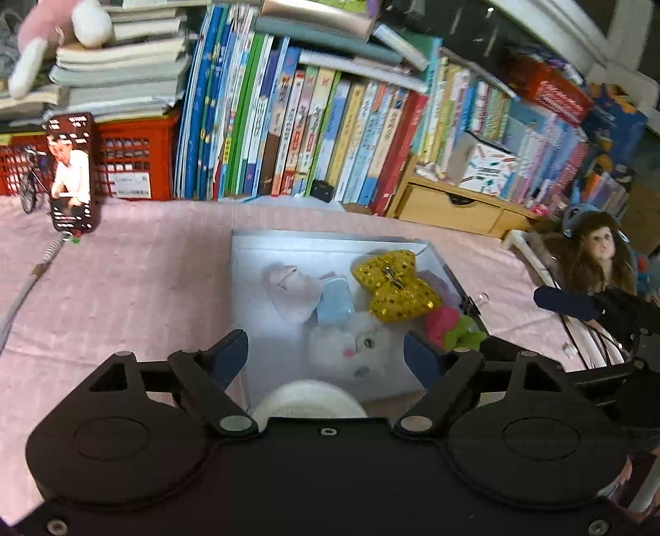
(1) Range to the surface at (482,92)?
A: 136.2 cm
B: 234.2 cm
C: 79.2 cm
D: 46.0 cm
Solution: D
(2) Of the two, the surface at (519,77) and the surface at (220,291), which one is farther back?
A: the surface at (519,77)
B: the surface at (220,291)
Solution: A
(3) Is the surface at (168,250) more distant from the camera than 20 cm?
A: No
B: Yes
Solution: B
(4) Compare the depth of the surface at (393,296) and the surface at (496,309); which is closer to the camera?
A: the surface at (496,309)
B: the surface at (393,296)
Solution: B
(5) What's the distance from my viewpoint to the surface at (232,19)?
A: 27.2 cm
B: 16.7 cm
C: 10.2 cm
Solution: A
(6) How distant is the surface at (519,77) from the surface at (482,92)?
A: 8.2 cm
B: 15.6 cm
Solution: B
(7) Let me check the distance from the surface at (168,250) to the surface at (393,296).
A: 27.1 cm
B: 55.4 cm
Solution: A
